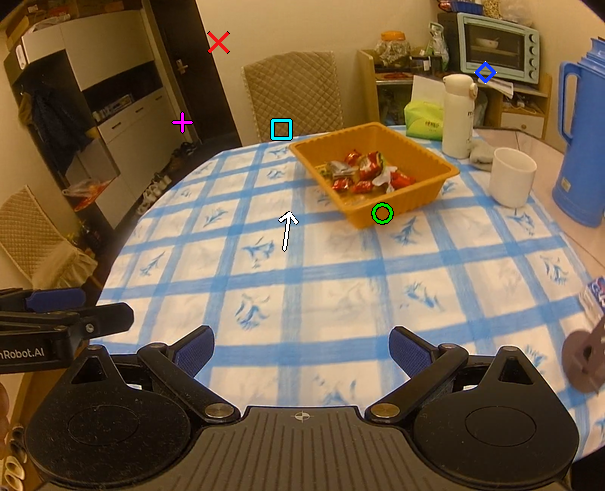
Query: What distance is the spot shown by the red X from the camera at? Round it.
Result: 113 cm.
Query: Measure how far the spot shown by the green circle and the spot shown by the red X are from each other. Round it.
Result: 143 cm.
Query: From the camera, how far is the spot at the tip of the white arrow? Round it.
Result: 50 cm.
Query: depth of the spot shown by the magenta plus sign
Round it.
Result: 289 cm.
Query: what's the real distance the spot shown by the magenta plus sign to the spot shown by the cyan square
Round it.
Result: 232 cm.
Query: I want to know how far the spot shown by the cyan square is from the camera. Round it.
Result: 129 cm.
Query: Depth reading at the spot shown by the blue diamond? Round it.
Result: 85 cm.
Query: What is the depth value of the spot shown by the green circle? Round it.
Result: 42 cm.
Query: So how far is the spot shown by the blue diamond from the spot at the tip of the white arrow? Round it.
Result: 120 cm.
